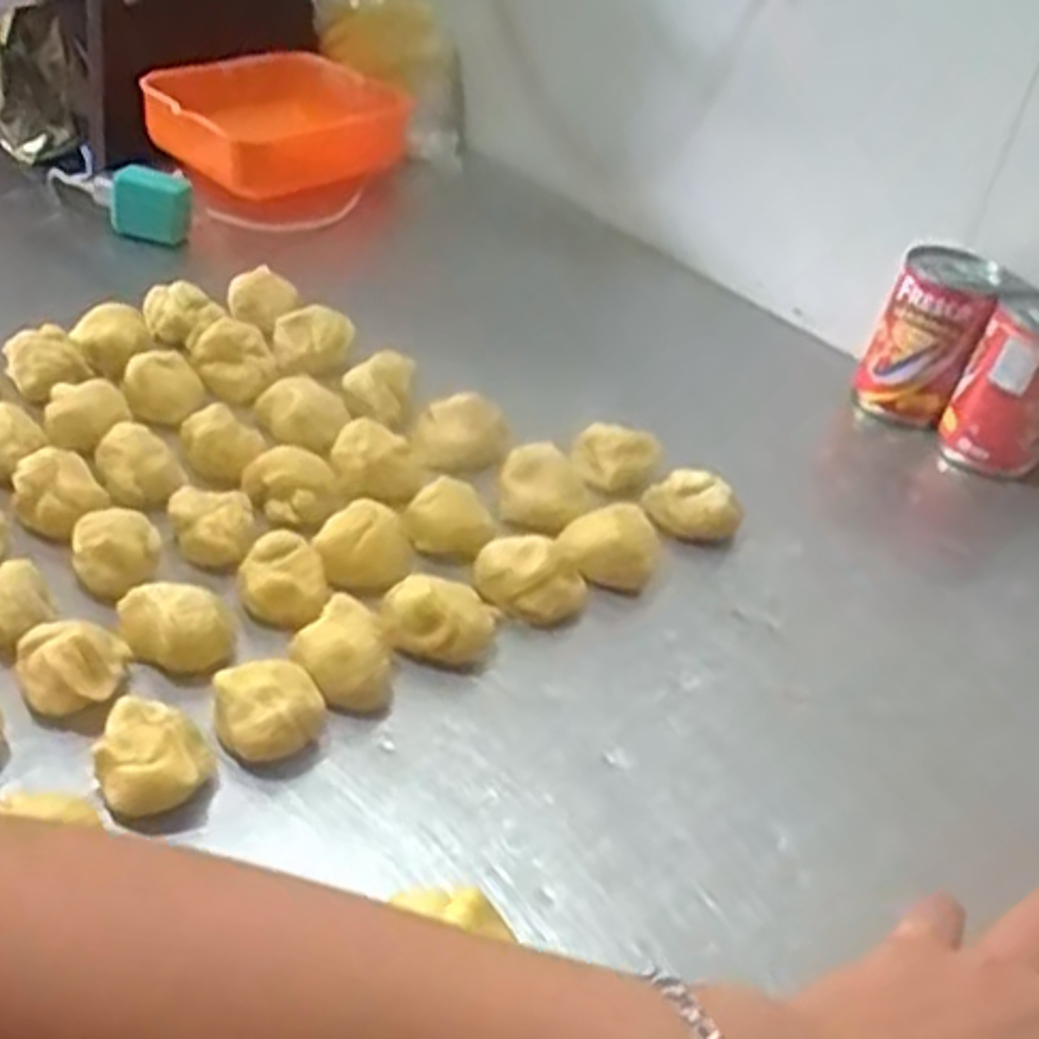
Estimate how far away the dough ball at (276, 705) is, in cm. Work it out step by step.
Opposite edges: (212, 712), (327, 712)
Actual size ≈ 4.4 cm
Size in pixels = 327 - 212 = 115 px
Focal length ≈ 1270 px
Distance = focal length × actual size / size in pixels = 1270 × 4.4 / 115 = 48.6 cm
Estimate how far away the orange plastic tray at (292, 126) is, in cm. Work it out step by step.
Opposite edges: (153, 143), (412, 102)
Actual size ≈ 18.4 cm
Size in pixels = √((412 - 153)² + (143 - 102)²) = 262 px
Distance = focal length × actual size / size in pixels = 1270 × 18.4 / 262 = 89.2 cm
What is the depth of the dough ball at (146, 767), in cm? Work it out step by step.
Opposite edges: (128, 695), (128, 823)
Actual size ≈ 4.6 cm
Size in pixels = 823 - 695 = 128 px
Distance = focal length × actual size / size in pixels = 1270 × 4.6 / 128 = 45.6 cm
